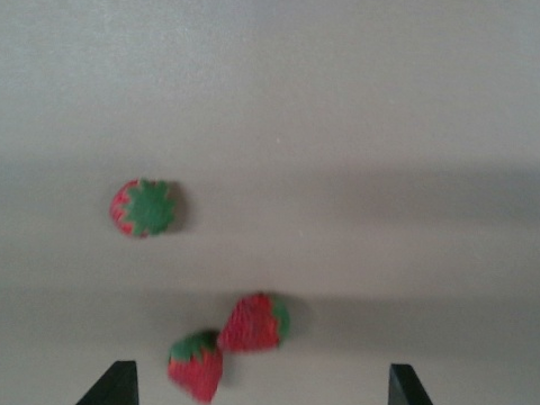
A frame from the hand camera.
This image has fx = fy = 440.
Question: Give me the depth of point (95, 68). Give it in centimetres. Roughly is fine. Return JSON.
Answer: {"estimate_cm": 23}

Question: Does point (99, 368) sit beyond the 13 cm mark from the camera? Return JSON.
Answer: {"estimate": true}

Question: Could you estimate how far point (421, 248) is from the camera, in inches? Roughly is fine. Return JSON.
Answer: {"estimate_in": 9}

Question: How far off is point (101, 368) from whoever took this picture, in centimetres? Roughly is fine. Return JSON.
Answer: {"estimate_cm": 27}

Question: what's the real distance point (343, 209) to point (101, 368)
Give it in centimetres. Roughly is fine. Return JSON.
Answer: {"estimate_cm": 18}

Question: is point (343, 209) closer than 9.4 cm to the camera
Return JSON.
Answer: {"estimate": false}

